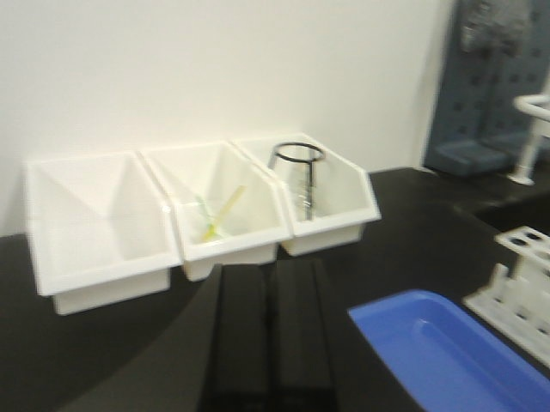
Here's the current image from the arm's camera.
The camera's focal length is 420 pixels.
Is the point at (172, 231) nearer to the point the photo was taken from than the point at (62, 175)?
Yes.
Who's farther from the camera here, the point at (163, 328) or the point at (148, 239)?
Looks like the point at (148, 239).
I'm trying to tell which is farther from the camera, the point at (354, 151) or the point at (265, 105).
The point at (354, 151) is the farther one.
